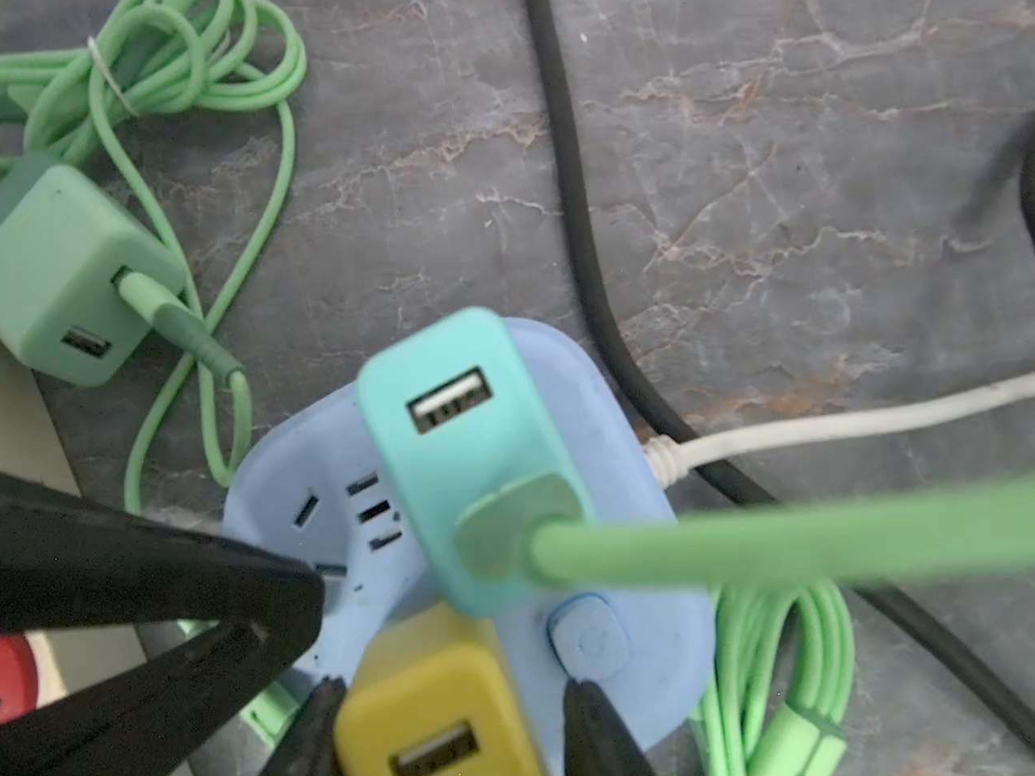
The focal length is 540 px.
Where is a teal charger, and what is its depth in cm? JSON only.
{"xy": [460, 424], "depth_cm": 8.0}
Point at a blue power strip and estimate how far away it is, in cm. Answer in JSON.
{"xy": [315, 505], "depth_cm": 12.5}
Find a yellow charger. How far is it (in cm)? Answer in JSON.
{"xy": [433, 740], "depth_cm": 7.4}
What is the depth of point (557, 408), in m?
0.127
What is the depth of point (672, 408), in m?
0.156
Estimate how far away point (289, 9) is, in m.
0.173
